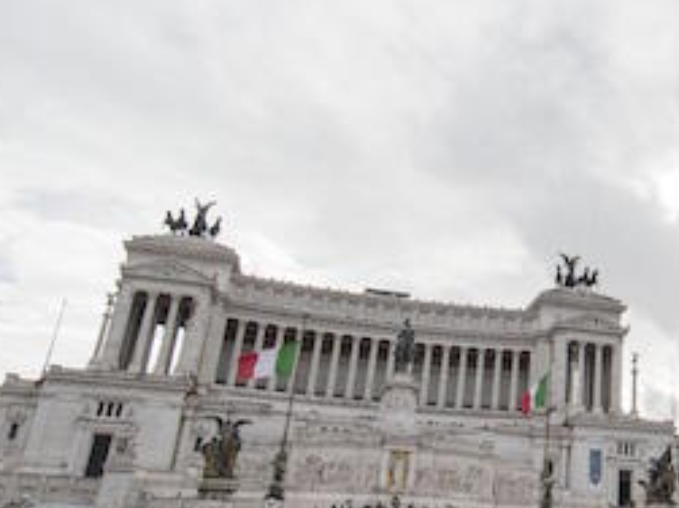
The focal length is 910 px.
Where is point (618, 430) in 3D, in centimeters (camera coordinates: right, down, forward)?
(2177, 1397, 6952)

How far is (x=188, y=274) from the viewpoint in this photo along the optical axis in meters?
83.8

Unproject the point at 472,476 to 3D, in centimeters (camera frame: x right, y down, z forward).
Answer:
(884, 1425, 5969)

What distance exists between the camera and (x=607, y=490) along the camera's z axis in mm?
66545

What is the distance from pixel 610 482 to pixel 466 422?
1382cm

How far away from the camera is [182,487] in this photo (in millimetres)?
58253

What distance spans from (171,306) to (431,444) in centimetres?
3107

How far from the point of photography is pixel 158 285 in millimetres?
83437

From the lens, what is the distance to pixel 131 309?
274 feet

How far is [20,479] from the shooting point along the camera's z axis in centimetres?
6366

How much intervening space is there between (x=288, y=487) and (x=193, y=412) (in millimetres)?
17775

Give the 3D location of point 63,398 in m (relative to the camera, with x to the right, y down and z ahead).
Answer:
(-17.34, 9.54, 71.32)

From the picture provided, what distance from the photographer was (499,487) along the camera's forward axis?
197 ft

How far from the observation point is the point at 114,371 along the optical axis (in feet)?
241

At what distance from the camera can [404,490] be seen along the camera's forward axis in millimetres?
57983
